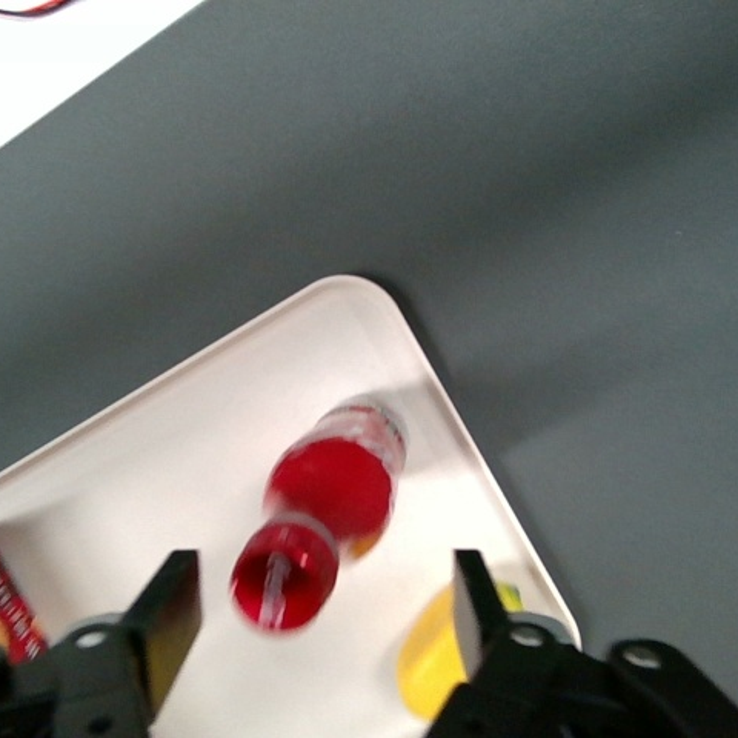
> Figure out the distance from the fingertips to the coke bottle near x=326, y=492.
5.0 centimeters
